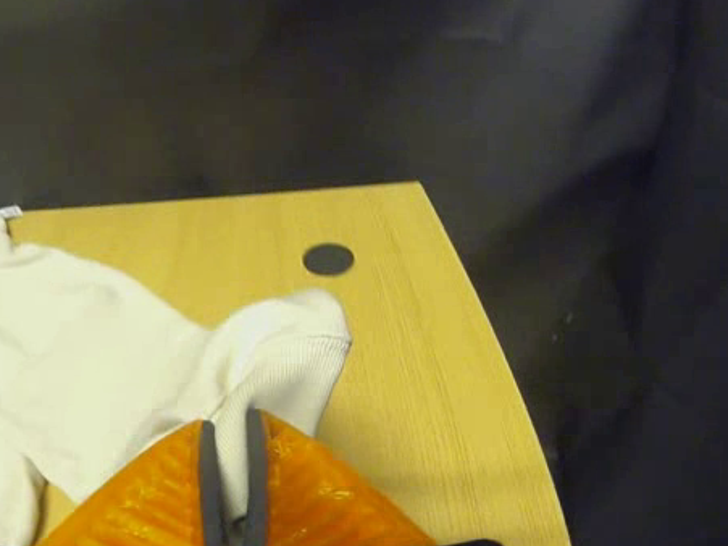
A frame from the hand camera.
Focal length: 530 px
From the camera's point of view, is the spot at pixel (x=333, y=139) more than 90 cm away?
No

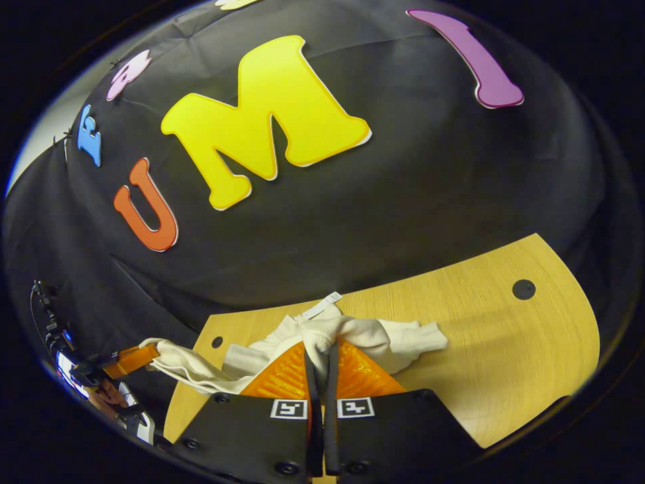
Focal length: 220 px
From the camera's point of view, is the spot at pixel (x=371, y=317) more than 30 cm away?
Yes

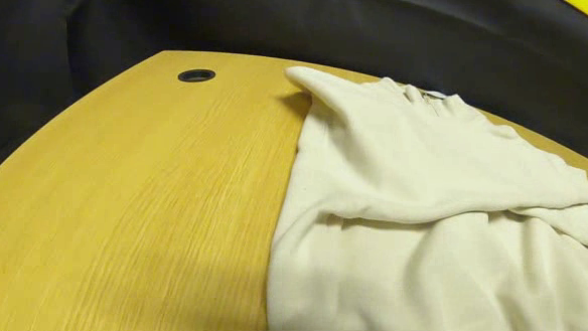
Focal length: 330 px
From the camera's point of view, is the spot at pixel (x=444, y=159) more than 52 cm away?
No

